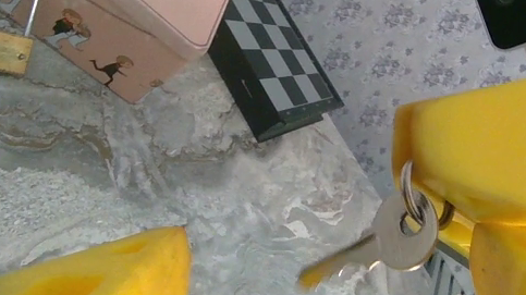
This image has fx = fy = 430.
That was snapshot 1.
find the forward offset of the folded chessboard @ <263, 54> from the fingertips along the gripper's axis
Along the gripper's pointing direction, the folded chessboard @ <263, 54> lies ahead of the fingertips by 403mm.
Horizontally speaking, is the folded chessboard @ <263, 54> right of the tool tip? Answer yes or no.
No.
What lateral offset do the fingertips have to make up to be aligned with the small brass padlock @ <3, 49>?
Taken left-right from the claw, the small brass padlock @ <3, 49> is located 208mm to the left.
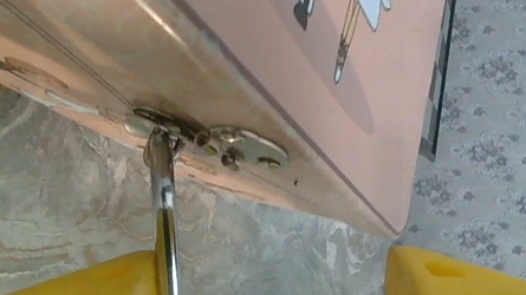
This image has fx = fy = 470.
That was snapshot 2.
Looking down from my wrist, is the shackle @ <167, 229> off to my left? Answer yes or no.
Yes.
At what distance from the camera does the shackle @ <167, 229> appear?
The shackle @ <167, 229> has a depth from the camera of 87mm.
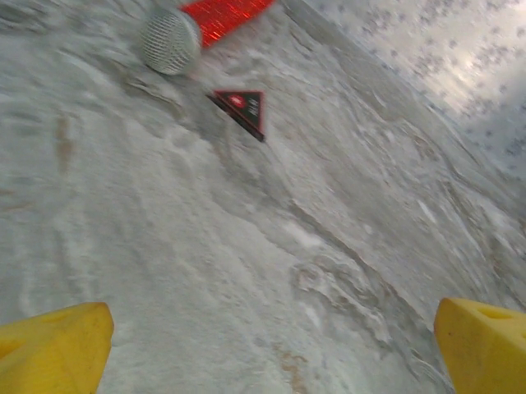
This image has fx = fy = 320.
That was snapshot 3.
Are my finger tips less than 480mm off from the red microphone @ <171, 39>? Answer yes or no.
Yes.
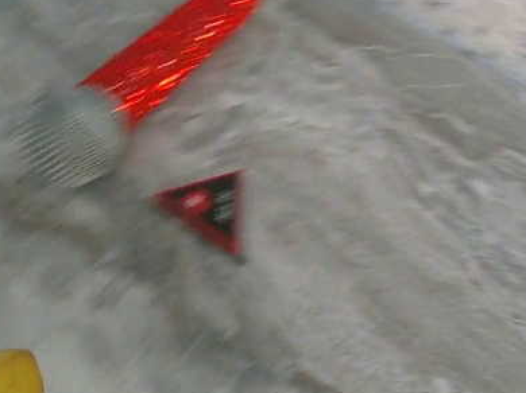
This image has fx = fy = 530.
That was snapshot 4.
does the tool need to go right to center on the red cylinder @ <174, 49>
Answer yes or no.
No.
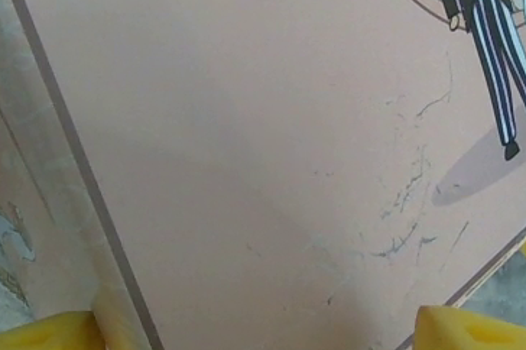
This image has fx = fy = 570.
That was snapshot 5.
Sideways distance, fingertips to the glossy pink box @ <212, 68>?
Compared with the fingertips, the glossy pink box @ <212, 68> sits off to the side by 7mm to the left.
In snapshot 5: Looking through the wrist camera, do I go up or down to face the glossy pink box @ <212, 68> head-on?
In the wrist camera frame, the gripper points at the glossy pink box @ <212, 68> by going up.
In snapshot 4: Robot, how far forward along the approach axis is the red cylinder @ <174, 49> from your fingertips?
The red cylinder @ <174, 49> lies ahead of the gripper tips, along the gripper axis, by 270mm.
